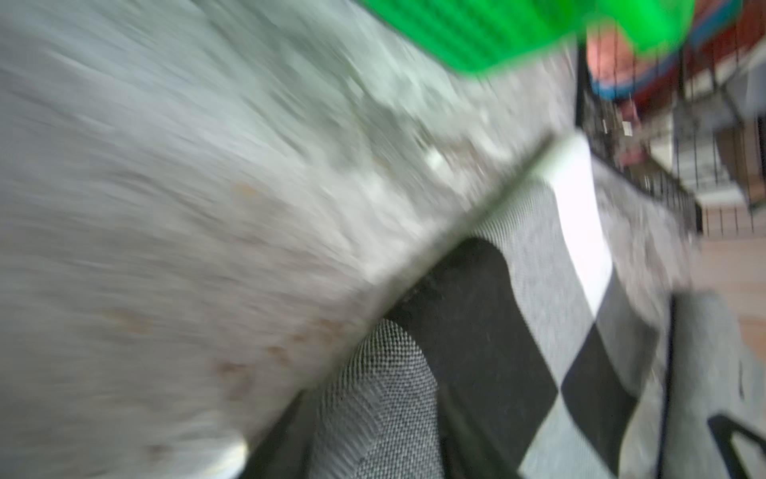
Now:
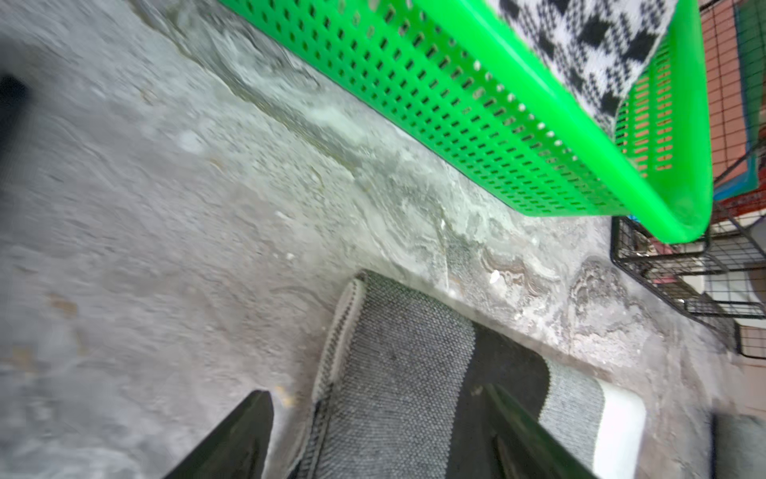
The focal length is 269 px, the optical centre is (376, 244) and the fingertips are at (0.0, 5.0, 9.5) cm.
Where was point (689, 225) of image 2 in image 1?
[672, 15]
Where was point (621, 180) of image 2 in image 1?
out of view
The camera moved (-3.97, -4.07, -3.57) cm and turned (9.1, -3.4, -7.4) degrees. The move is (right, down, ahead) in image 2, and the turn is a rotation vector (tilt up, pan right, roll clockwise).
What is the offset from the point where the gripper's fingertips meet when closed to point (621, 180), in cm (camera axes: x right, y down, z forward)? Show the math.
Same point in image 1: out of view, so can't triangulate
Estimated depth ≈ 12.0 cm
Right of the camera ≈ 11.0 cm
Down from the camera ≈ -2.7 cm
From the fingertips = (right, down, depth) − fingertips = (11.0, -2.7, 12.0) − (0.0, 5.0, 9.5) = (11.0, -7.7, 2.5) cm
Would closing now pinch that exact spot? no
